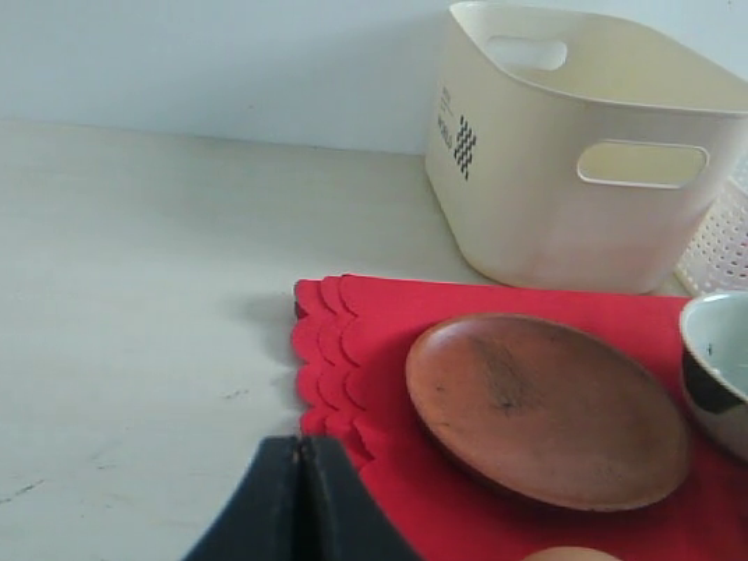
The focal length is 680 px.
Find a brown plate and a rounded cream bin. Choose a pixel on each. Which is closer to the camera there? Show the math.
Brown plate: pixel (557, 417), depth ≈ 36.9 cm
Rounded cream bin: pixel (588, 138), depth ≈ 40.8 cm
Comparison: 36.9 < 40.8
Closer: brown plate
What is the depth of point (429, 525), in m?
0.310
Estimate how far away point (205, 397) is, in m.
0.374
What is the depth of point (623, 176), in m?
0.513
